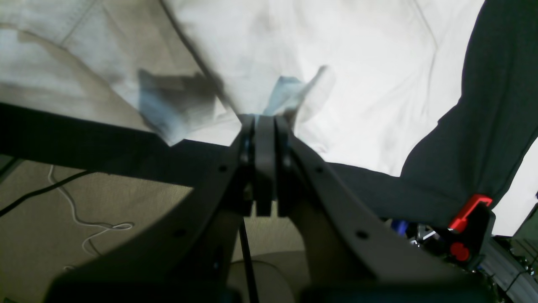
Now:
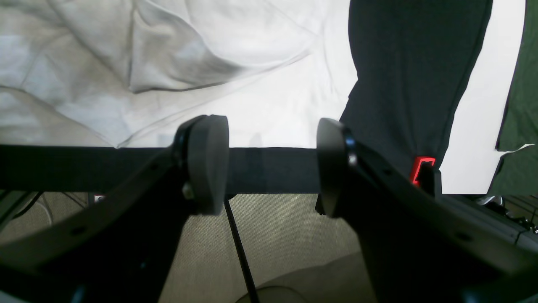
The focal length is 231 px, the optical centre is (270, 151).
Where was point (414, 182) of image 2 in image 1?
[463, 219]
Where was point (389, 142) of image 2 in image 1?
[454, 176]
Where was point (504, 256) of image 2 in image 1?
on the gripper
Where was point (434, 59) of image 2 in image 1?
[534, 94]
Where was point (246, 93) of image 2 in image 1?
[332, 100]
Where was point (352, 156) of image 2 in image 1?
on the gripper
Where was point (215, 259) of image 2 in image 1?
hidden
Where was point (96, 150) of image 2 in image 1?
[144, 139]
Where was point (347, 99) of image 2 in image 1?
[436, 124]
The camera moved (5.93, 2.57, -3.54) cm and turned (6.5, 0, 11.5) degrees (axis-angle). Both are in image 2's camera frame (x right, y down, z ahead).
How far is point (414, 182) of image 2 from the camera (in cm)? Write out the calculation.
Match in image 1: (463, 219)
Lens distortion: small
With the camera's turn undone = (463, 219) rotated by (-6.5, 0, -11.5) degrees = (482, 206)
Disparity in x = 482 - 414 = 68 px
Pixels from centre = 482 - 270 = 212 px
Depth = (focal length × move right - pixels from centre × move ahead) / disparity = (231 × 5.93 - 212 × (-3.54)) / 68 = (1369.83 - (-750.48)) / 68 = 2120.31 / 68 = 31.2 cm
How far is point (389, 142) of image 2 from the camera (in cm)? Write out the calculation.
Match in image 1: (454, 176)
Lens distortion: small
With the camera's turn undone = (454, 176) rotated by (-6.5, 0, -11.5) degrees = (460, 165)
Disparity in x = 460 - 389 = 71 px
Pixels from centre = 460 - 270 = 190 px
Depth = (focal length × move right - pixels from centre × move ahead) / disparity = (231 × 5.93 - 190 × (-3.54)) / 71 = (1369.83 - (-672.6)) / 71 = 2042.43 / 71 = 28.8 cm
